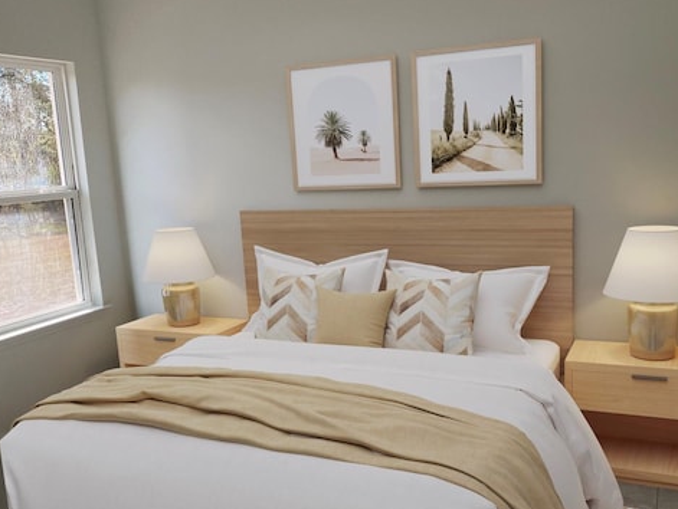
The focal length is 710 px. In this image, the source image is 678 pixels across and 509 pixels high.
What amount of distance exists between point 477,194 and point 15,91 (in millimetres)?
2589

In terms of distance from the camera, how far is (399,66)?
372 centimetres

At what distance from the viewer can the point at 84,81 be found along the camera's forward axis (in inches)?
171

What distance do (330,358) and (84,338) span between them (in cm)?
198

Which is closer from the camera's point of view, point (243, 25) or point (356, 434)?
point (356, 434)

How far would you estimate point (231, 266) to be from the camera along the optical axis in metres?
4.35

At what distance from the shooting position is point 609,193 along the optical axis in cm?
338

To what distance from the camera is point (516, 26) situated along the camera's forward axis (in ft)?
11.4

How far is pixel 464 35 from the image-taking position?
3.57m

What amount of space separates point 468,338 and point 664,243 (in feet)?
3.02

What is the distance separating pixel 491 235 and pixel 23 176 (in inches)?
103

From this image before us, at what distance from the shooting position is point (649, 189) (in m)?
3.30

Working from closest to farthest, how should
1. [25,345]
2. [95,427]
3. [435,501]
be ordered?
[435,501]
[95,427]
[25,345]

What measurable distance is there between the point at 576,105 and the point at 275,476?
2.32m

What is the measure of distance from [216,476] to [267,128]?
244 cm

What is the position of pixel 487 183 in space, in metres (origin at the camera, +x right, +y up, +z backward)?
(0.75, 0.36, -3.60)

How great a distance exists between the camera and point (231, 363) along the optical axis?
3080mm

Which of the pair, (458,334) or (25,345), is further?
(25,345)

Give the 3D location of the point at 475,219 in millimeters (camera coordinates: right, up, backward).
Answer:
(694, 177, -3601)

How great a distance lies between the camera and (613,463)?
3177 mm

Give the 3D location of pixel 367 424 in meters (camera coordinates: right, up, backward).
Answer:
(0.09, -0.56, -2.29)

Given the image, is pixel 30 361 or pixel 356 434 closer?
pixel 356 434

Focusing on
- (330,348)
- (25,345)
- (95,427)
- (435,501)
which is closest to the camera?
(435,501)
